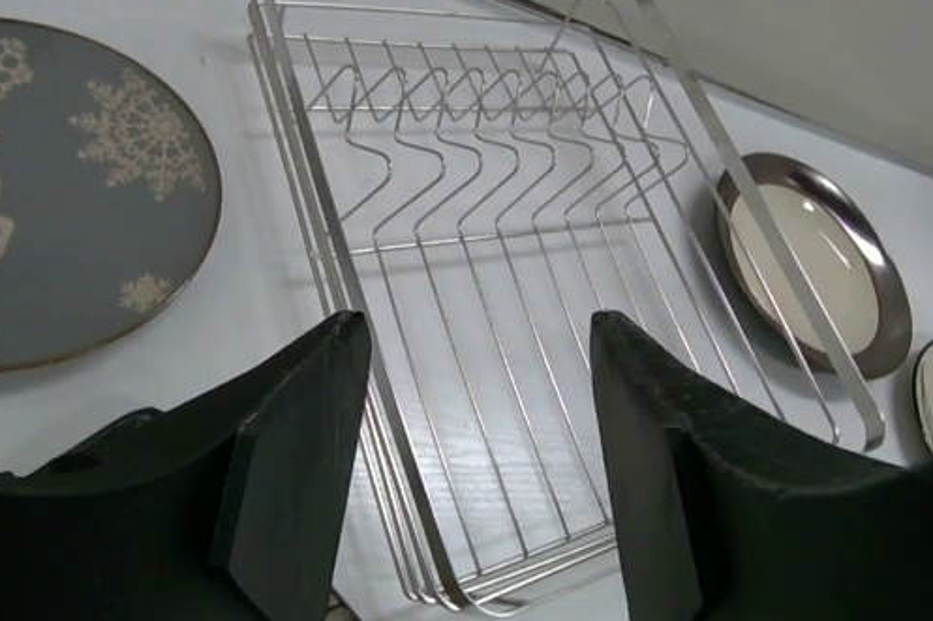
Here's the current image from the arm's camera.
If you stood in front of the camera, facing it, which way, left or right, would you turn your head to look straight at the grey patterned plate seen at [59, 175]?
Right
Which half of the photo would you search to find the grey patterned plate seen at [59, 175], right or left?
Left
